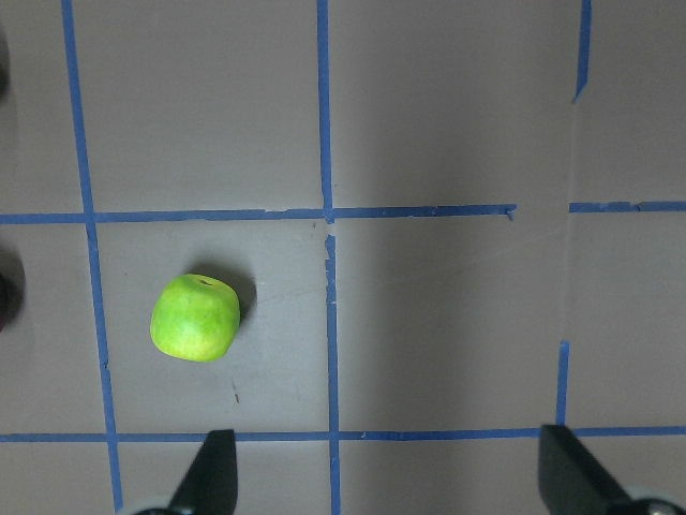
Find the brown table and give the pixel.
(x=450, y=311)

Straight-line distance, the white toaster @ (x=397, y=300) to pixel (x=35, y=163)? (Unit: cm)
This image doesn't seem to have a white toaster in it.

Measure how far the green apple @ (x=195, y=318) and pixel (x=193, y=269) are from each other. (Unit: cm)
Around 8.2cm

